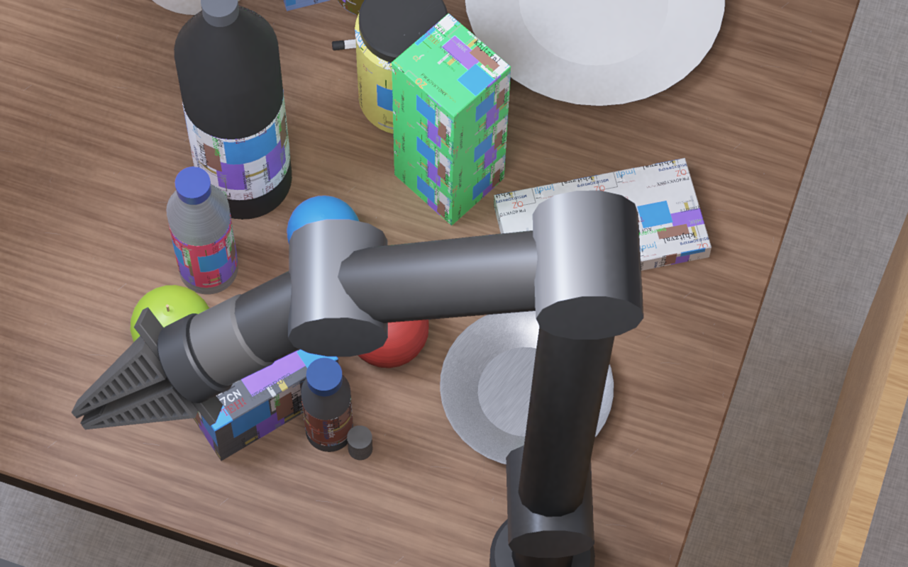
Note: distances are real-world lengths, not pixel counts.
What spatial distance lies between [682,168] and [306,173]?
0.346 m

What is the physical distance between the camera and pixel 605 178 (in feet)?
7.475

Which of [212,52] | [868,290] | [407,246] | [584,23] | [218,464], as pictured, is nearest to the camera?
[407,246]

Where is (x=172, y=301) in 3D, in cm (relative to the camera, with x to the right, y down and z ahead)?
(-24.6, 1.6, 217.3)

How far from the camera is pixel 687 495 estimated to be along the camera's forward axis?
2.173 m

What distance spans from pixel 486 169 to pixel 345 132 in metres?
0.155

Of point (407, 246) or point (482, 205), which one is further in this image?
point (482, 205)

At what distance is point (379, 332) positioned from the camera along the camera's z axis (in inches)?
66.73

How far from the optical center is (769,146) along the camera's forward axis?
7.611ft

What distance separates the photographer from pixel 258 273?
225.9 centimetres

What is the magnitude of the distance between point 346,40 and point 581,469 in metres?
0.642

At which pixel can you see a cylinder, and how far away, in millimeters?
(360,442), 2161 millimeters

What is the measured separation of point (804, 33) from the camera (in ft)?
7.781

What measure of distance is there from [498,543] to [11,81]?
654 millimetres

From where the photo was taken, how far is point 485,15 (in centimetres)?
235.8

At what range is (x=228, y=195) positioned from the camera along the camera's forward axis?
2.240 meters

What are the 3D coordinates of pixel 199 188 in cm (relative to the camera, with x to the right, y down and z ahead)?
(-21.5, -8.0, 210.5)

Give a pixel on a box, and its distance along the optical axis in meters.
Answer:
[450,118], 2.102 meters

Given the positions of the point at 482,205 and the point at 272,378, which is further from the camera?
the point at 482,205
